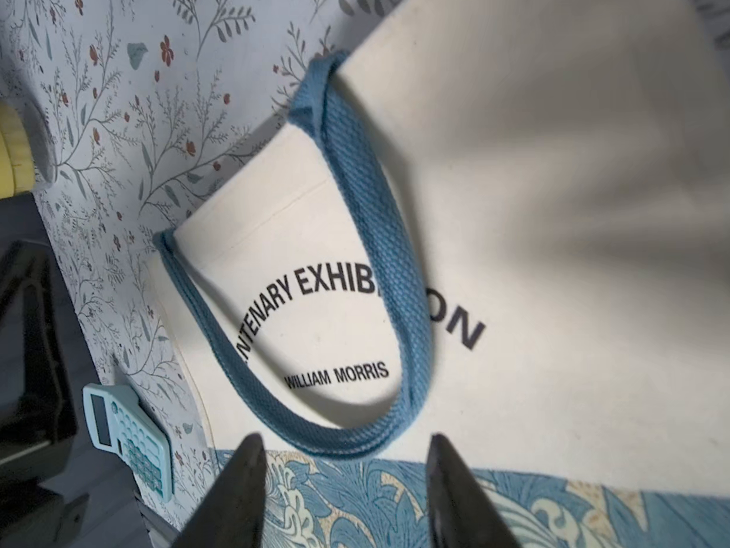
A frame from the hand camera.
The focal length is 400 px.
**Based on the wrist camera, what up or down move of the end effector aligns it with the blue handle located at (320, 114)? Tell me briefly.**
About 5.8 cm up.

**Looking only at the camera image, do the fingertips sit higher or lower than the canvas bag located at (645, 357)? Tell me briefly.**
The fingertips are lower in the camera image.

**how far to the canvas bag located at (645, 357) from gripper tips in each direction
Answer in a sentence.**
9.1 cm to the right, 0.1 cm up and 3.1 cm forward to get there.

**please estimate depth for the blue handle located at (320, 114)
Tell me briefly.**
14.8 cm or so.

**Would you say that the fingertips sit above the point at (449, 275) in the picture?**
No.

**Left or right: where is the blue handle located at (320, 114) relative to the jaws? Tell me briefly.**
Left, I think.

